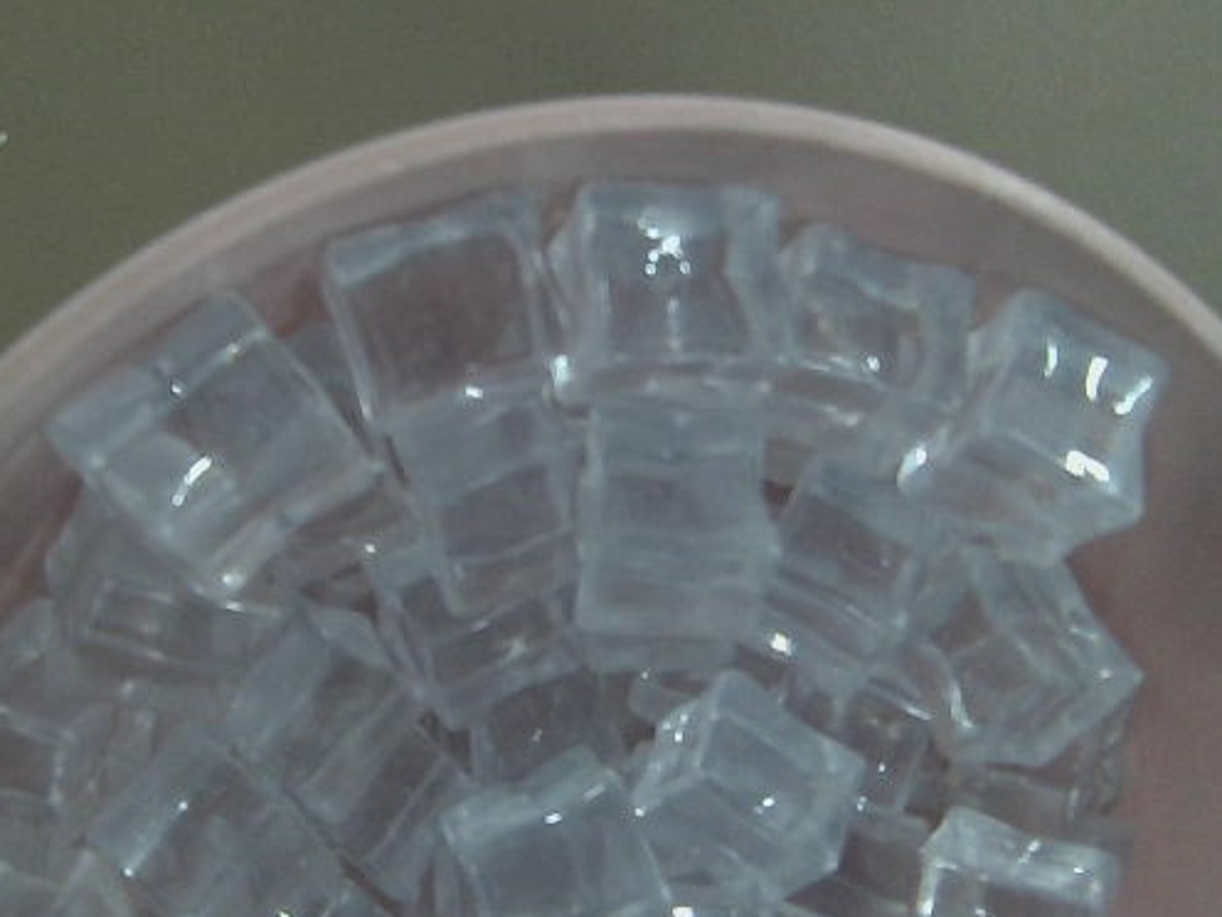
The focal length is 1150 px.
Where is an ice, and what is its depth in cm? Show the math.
Pixel: (1035, 464)
Edges: (991, 540), (1110, 330)
Size in pixels = sqrt((1110 - 991)^2 + (540 - 330)^2) = 241 px
Actual size ≈ 3.0 cm
Distance from the camera = focal length * actual size / size in pixels = 1150 * 3.0 / 241 = 14.3 cm
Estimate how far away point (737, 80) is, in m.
0.223
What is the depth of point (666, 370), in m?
0.136
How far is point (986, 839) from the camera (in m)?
0.167
